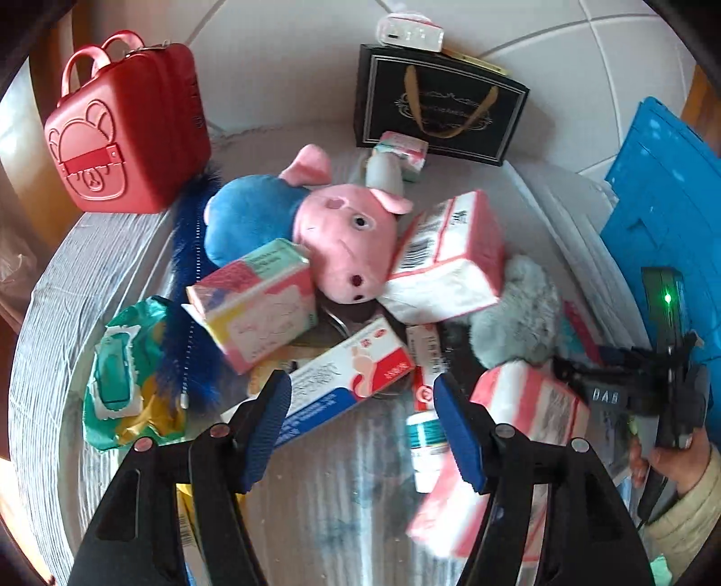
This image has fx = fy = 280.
1. Estimate how far the white ribbed container at x=385, y=173 lies from the black gift bag at x=437, y=108 in the physical scene. Say it as you would aloud.
eighteen centimetres
2. Please identify which of the spot at x=415, y=73 and the black gift bag at x=437, y=108 is nearest the camera.
the spot at x=415, y=73
3. Range to the white-blue-red medicine box at x=347, y=379? Say it as you would aloud.
seventeen centimetres
4. The blue feather wand at x=184, y=259 — depth? Say it as you would aloud.
twenty-two centimetres
5. Tell which is farther away: the white ribbed container at x=385, y=173 or the grey plush at x=518, y=311.
the white ribbed container
6. Which one is less deep in the scene, the spot at x=300, y=238 or the spot at x=332, y=67?
the spot at x=300, y=238
7. Is the spot at x=554, y=135 more than 19 centimetres from where the picture was taken?
yes
